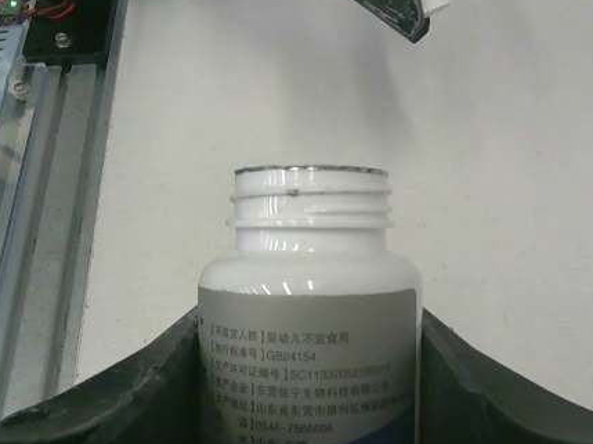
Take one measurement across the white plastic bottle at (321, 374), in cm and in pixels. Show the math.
Actual size ~ 4.5 cm
Endpoints: (202, 374), (418, 374)
Size in the image = 418 - 202 = 216 px
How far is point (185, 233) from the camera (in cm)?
37.0
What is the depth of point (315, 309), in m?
0.10
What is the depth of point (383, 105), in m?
0.43
